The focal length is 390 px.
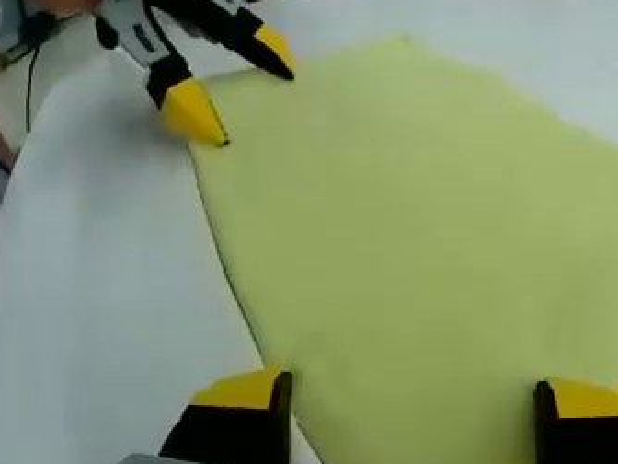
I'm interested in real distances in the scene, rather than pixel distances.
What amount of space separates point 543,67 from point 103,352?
0.371m

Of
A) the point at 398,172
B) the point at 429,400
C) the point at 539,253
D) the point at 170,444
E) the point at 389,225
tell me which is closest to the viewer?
the point at 170,444

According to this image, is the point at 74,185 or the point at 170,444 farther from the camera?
the point at 74,185

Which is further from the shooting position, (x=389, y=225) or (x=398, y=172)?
(x=398, y=172)

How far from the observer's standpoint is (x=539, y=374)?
0.363 feet

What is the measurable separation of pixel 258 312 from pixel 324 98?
168 millimetres

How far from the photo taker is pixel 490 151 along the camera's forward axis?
7.68 inches

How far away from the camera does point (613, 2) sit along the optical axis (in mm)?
466

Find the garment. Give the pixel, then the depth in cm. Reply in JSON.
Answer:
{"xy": [477, 236], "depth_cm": 15.7}

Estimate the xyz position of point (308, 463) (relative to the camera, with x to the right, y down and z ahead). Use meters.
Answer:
(-0.005, 0.074, 0.111)

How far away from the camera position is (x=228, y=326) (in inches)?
6.02

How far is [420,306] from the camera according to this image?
142 mm

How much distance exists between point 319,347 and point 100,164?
8.73 inches

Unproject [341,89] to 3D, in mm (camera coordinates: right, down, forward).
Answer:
(21, -102, 268)

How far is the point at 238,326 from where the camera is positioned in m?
0.152

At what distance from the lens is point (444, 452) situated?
4.11 inches

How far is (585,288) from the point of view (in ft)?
0.414

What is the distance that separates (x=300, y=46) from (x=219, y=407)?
0.344 meters
